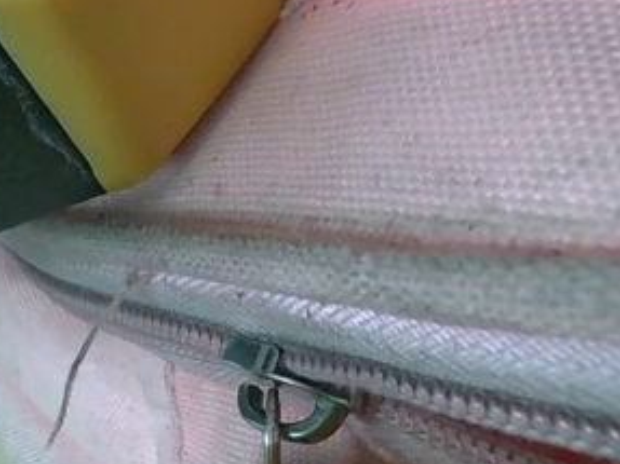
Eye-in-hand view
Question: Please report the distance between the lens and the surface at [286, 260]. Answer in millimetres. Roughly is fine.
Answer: 71 mm

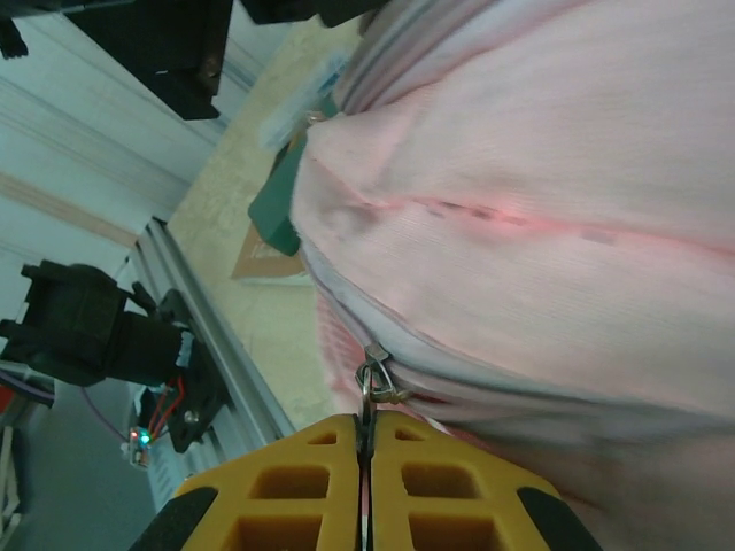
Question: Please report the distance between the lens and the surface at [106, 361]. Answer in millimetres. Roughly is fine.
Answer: 373 mm

